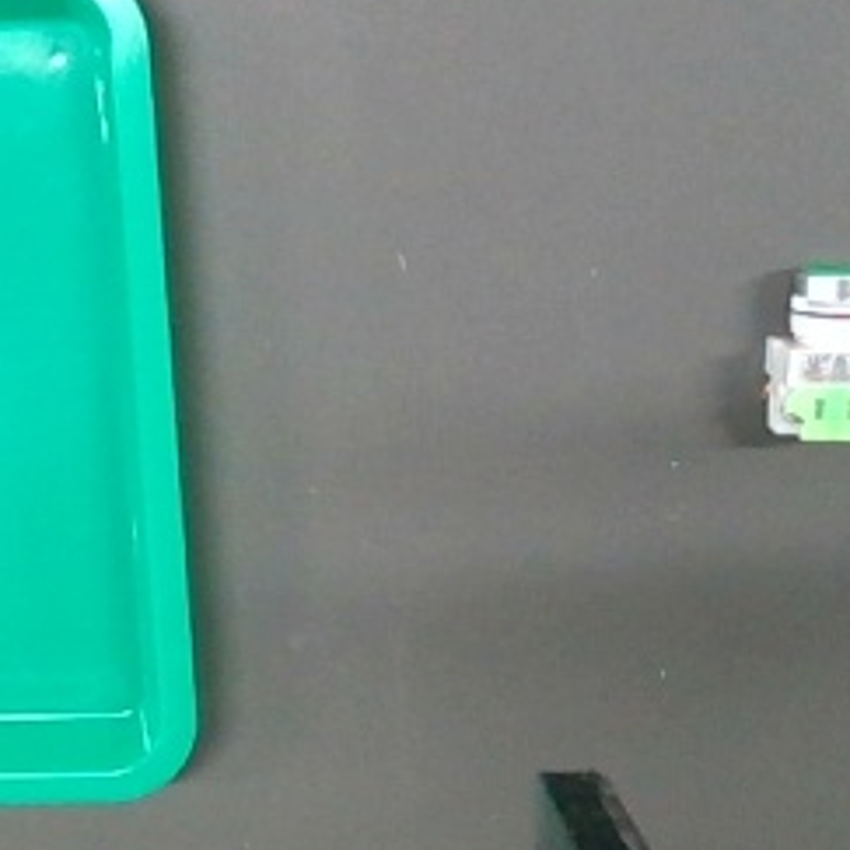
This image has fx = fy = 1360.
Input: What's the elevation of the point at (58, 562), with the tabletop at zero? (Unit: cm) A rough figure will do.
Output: Its height is 0 cm.
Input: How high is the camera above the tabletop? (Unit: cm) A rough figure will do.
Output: It's 52 cm up.
